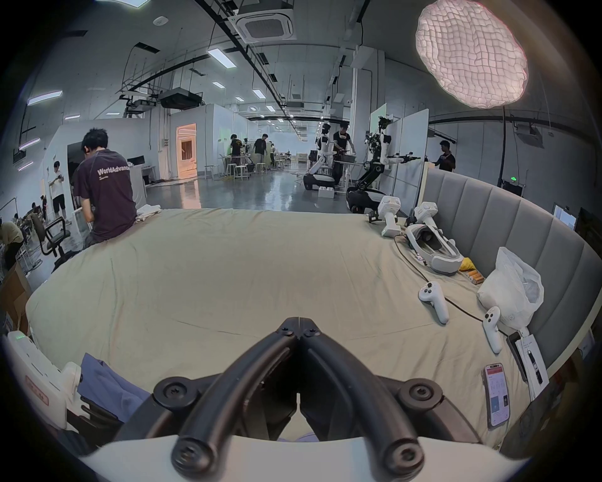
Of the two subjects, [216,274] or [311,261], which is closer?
[216,274]

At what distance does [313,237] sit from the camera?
71.0 cm

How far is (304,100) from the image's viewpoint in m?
5.64

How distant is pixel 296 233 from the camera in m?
0.73

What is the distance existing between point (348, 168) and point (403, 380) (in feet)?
12.84

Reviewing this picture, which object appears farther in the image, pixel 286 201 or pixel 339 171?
pixel 339 171

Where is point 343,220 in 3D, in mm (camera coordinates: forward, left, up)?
(906, -219, 107)

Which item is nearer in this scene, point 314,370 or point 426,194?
point 314,370

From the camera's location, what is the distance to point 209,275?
452 mm

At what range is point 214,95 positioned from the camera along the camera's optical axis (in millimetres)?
4845

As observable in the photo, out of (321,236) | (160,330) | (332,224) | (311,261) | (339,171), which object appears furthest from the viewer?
(339,171)

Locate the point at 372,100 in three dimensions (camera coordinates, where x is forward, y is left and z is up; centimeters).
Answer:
(414.0, -224.6, 441.7)

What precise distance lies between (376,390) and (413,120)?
3360 mm

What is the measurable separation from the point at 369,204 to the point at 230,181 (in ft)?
13.33

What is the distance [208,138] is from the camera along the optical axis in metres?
5.33

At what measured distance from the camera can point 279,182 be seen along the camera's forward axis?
15.310 feet

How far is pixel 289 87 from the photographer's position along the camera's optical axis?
5.31 metres

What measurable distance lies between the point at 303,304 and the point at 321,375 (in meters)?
0.34

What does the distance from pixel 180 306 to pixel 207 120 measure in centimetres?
734.0

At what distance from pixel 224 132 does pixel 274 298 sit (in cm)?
751.0

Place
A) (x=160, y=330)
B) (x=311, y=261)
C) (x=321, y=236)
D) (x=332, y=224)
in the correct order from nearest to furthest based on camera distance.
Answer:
(x=160, y=330) → (x=311, y=261) → (x=321, y=236) → (x=332, y=224)

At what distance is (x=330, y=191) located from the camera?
11.001ft

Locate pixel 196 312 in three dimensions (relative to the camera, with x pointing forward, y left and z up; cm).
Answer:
(33.5, 23.4, -15.8)
